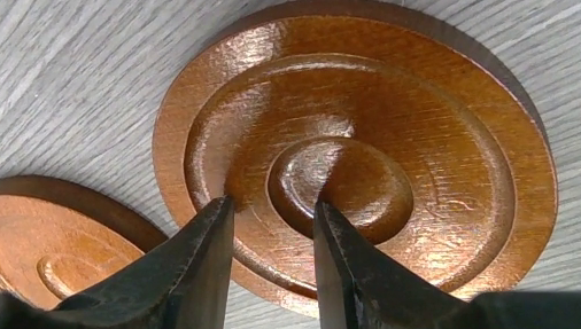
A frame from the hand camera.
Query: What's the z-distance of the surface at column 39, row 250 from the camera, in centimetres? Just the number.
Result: 20
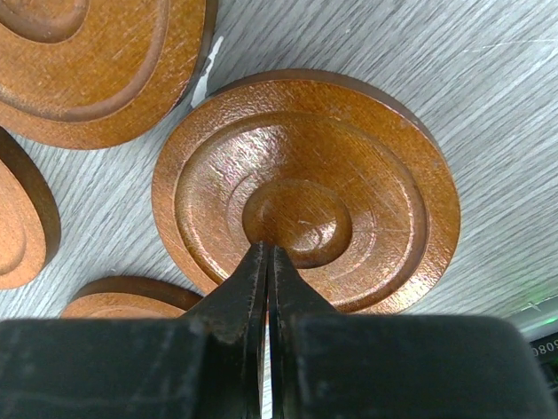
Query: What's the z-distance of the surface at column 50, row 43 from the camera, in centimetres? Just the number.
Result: 12
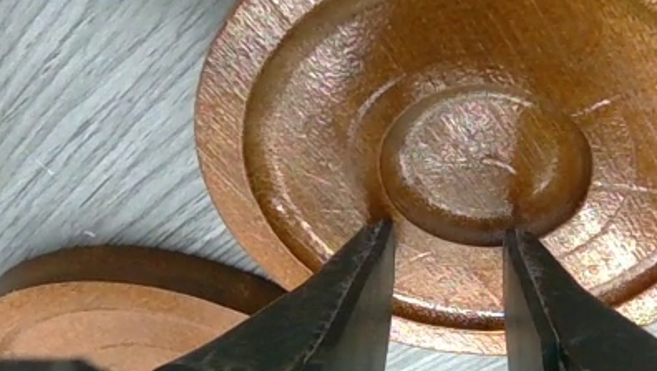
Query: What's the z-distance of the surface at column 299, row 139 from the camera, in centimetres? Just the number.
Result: 14
